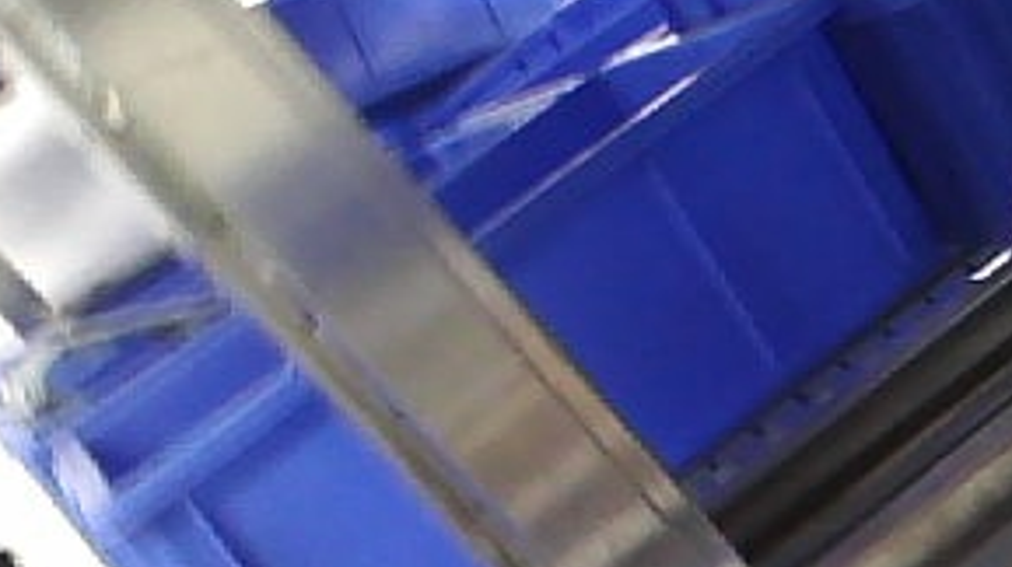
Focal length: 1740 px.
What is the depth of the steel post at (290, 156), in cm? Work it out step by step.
True size ≈ 7.6 cm
Edges: (191, 251), (348, 102)
Apparent size = √((348 - 191)² + (251 - 102)²) = 216 px
Distance from the camera = focal length · true size / apparent size = 1740 · 7.6 / 216 = 61.2 cm
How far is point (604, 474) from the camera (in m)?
0.665
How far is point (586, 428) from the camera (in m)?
0.660
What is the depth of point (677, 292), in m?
0.852
